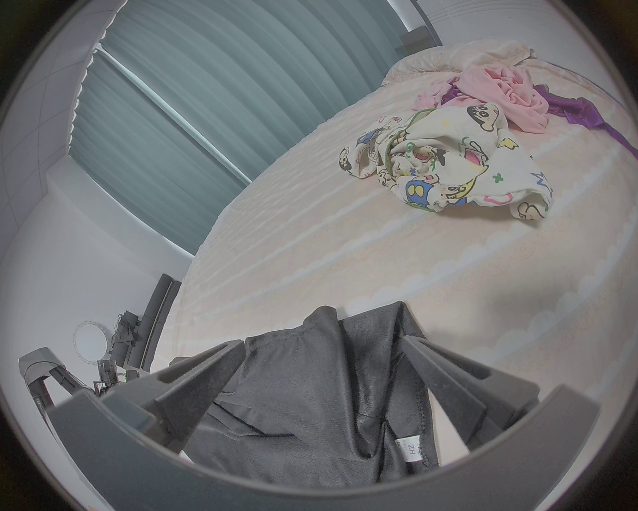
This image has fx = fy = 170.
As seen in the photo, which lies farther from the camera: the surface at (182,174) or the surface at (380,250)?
the surface at (182,174)
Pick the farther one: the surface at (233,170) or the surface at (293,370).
the surface at (233,170)
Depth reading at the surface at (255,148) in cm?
around 125.1 cm
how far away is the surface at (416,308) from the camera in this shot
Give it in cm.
around 12.9 cm
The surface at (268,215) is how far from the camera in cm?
around 47.1 cm
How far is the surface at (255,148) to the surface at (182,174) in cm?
around 83.2 cm
